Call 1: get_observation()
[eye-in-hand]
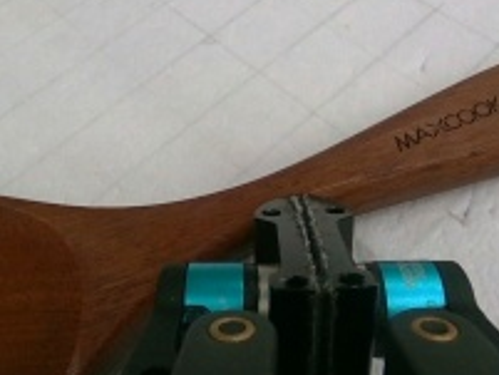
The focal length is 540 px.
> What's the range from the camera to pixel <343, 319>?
0.073 m.
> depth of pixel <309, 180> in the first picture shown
0.099 m.
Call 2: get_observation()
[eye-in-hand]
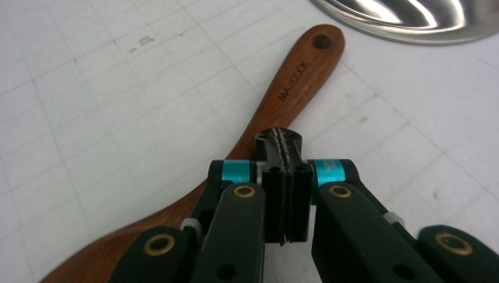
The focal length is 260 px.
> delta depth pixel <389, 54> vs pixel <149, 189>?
0.025 m.
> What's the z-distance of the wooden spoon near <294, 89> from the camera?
0.107 m.
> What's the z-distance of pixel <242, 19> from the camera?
0.152 m.
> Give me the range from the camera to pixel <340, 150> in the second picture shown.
0.112 m.
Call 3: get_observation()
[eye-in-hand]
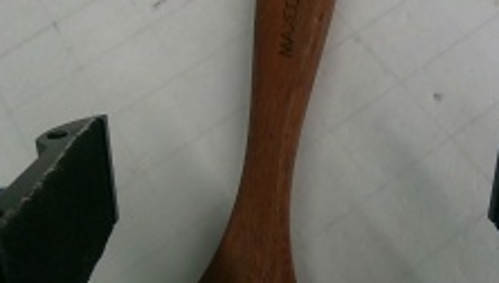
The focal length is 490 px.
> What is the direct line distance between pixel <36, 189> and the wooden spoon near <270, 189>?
0.057 m.
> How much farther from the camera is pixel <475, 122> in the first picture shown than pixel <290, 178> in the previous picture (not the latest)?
0.032 m.
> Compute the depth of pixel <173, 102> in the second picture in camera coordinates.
0.128 m.
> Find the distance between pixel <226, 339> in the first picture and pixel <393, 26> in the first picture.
0.107 m.
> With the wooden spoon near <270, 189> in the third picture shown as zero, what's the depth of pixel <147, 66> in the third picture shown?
0.026 m.
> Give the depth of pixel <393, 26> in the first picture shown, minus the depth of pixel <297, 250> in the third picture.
0.025 m.
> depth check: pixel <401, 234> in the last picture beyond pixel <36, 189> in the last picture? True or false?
True.
